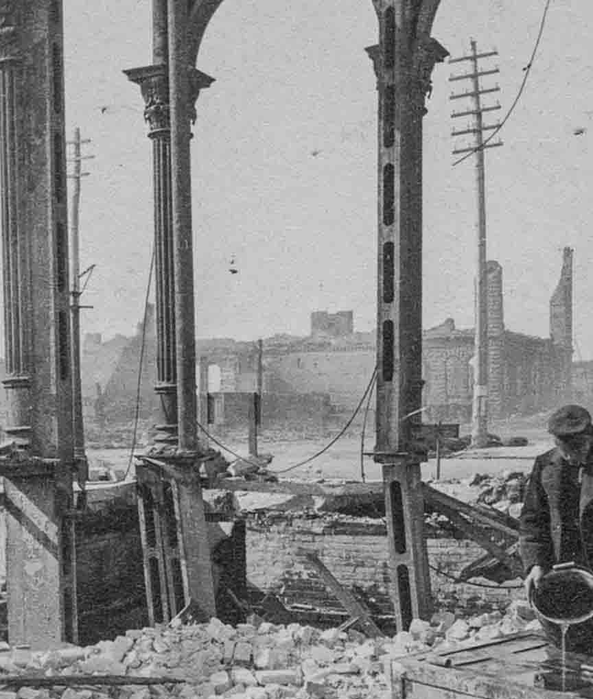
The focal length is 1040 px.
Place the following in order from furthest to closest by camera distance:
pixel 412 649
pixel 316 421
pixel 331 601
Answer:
pixel 316 421, pixel 331 601, pixel 412 649

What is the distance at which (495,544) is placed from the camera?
32.0ft

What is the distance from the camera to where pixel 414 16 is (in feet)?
31.3

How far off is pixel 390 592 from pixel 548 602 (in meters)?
5.88

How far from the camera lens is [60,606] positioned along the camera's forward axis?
28.1ft

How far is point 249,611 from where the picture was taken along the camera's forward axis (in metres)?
11.4

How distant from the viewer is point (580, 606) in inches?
190

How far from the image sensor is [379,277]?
953cm

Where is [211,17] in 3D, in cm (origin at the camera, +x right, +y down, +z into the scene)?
(-88, -345, 1071)

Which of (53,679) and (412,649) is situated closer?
(53,679)

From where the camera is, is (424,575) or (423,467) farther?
(423,467)

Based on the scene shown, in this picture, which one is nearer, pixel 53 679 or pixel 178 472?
pixel 53 679

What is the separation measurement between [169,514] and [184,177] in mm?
3365

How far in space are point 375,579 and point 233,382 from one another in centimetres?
3363

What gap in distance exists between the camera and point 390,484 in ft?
31.2

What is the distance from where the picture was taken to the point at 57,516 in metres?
8.63

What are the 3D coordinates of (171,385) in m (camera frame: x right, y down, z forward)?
(-1.26, 0.35, 10.49)

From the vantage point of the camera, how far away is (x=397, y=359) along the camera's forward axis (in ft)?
30.9

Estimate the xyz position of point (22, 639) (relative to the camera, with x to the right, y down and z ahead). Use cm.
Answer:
(-226, 239, 869)

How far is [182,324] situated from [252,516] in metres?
2.54

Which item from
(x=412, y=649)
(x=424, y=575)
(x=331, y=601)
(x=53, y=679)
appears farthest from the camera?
(x=331, y=601)

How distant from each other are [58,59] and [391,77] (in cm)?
299

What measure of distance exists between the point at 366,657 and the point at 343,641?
974 mm
